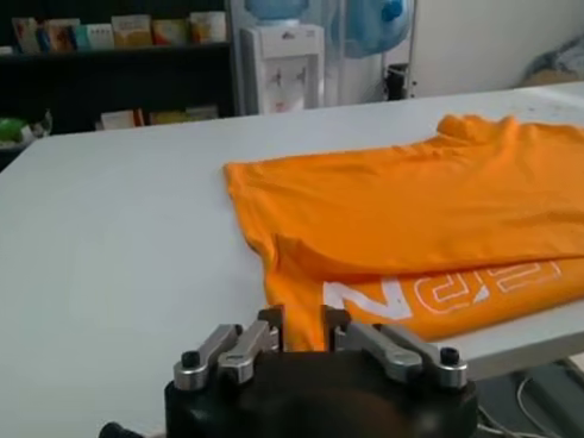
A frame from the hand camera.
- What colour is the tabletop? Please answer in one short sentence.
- The tabletop is white.
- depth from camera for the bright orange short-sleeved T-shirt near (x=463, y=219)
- 374 mm
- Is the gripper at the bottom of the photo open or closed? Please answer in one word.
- Open
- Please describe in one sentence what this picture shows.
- A robotic gripper is positioned at a white table on which a piece of orange clothing with white lettering lies, with a water dispenser and shelves of packaged items in the background.
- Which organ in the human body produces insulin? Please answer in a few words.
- The pancreas
